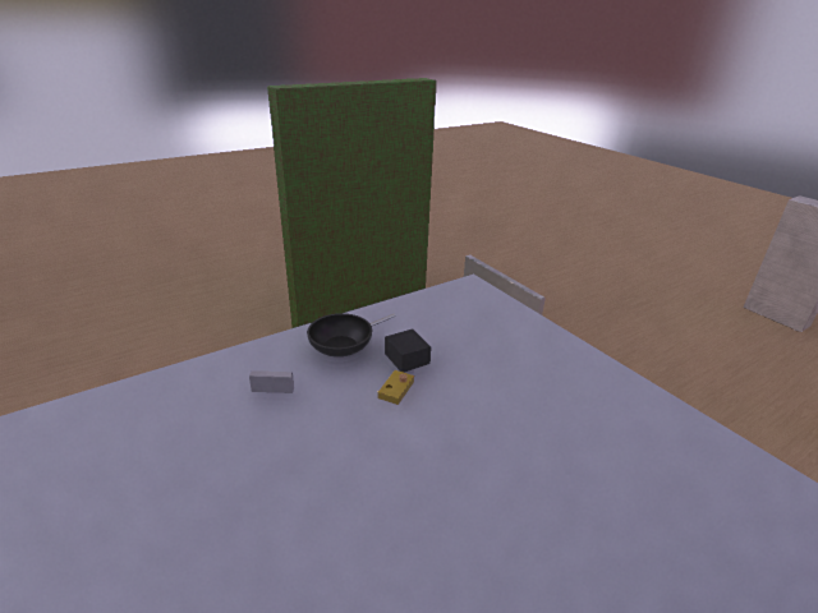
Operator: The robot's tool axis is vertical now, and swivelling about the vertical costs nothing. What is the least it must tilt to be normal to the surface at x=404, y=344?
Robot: Approximately 1°.
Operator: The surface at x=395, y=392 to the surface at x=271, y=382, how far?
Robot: Approximately 19 cm.
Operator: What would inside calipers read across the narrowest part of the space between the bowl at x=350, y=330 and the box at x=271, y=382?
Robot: Approximately 7 cm.
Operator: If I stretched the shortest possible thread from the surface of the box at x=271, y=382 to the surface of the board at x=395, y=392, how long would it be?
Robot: Approximately 13 cm.
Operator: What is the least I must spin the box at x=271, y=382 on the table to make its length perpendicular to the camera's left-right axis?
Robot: Approximately 90°.
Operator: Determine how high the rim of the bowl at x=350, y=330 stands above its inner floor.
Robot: Approximately 3 cm.
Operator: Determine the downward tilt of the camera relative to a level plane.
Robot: Approximately 31°.
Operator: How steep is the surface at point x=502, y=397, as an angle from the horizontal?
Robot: Approximately 0°.
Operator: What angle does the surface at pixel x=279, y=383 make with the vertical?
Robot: Approximately 1°.
